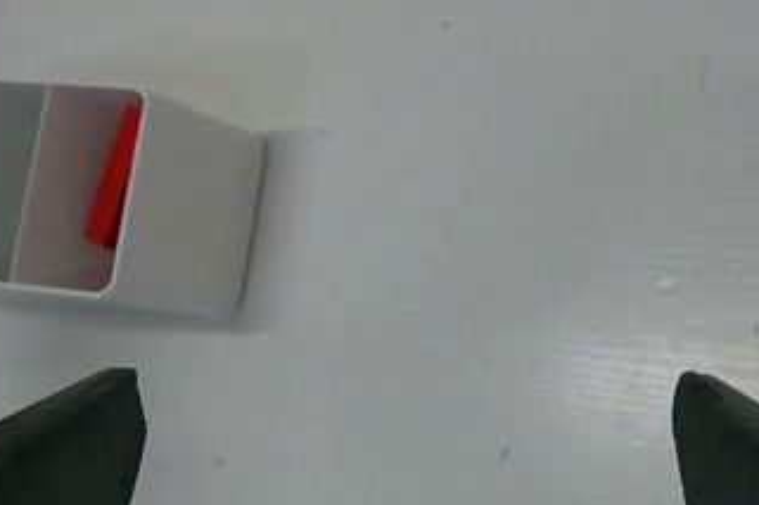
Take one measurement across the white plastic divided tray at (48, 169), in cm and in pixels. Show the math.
Physical span ≈ 9.5 cm
Endpoints: (34, 292), (58, 83)
Span in the image = √((58 - 34)² + (292 - 83)²) = 210 px
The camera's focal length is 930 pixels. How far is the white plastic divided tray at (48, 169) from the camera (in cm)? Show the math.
Distance = focal length · physical span / span in the image = 930 · 9.5 / 210 = 42.1 cm
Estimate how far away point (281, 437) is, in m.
0.409
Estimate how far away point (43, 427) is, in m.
0.115
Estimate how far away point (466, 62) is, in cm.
37.8
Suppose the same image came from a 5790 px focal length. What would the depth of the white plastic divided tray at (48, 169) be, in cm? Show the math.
Distance = focal length · physical span / span in the image = 5790 · 9.5 / 210 = 261.9 cm
